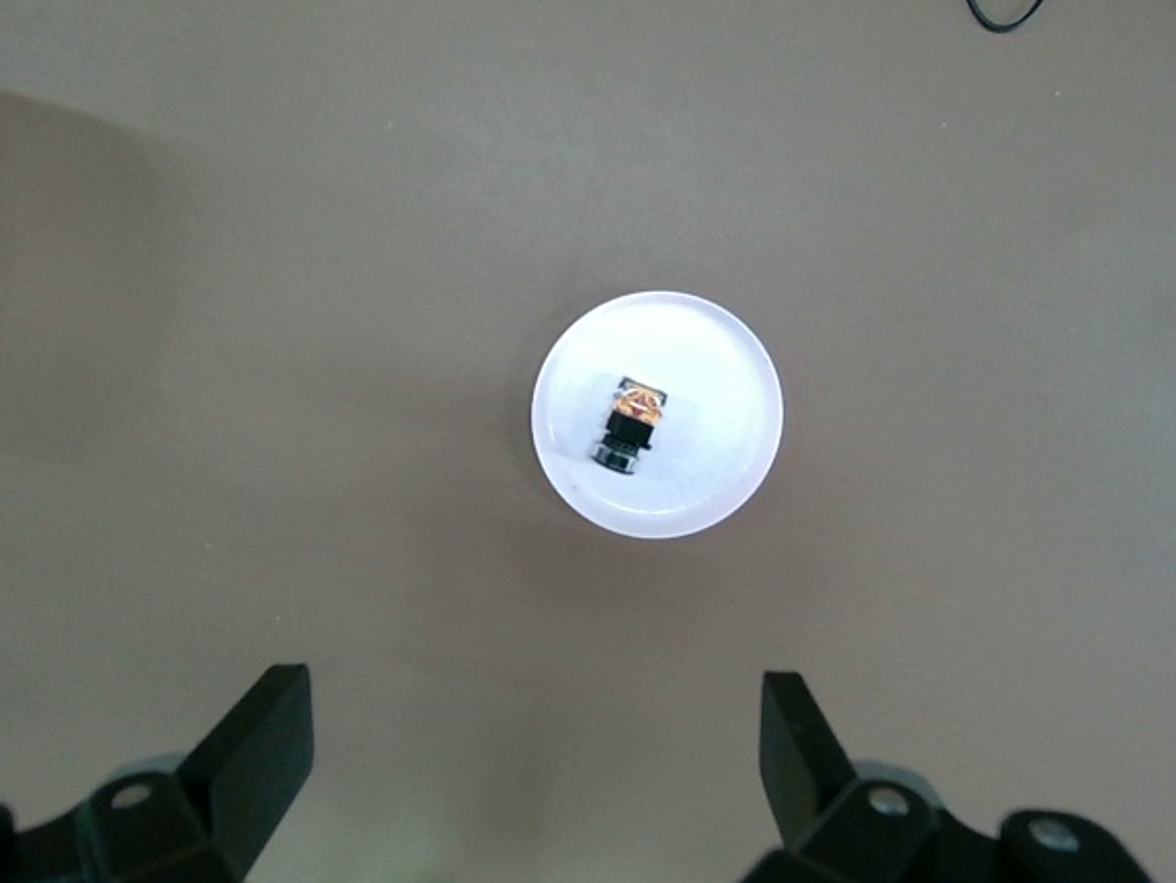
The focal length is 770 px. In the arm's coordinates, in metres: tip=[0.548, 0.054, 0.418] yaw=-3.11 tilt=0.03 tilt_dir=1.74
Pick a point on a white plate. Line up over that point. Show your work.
White plate: at (716, 360)
Spot straight below the gripper: (571, 409)
Gap right in the image ≈ 0.108 m
Gap up in the image ≈ 0.035 m
Image right, in the arm's axes = (cos(yaw), sin(yaw)) = (cos(-3.11), sin(-3.11)) = (-1.000, -0.032)
Image up, in the arm's axes = (-sin(yaw), cos(yaw)) = (0.032, -1.000)
Move = gap right · image right + gap up · image up = 0.108 · (-1.000, -0.032) + 0.035 · (0.032, -1.000) = (-0.107, -0.038) m
Target = tip + move = (0.548, 0.054) + (-0.107, -0.038) = (0.441, 0.016) m
Length of the move = √((-0.107)² + (-0.038)²) = 0.114 m
Lined up before the move (within 0.02 m)? 0.114 ≥ 0.02, so no
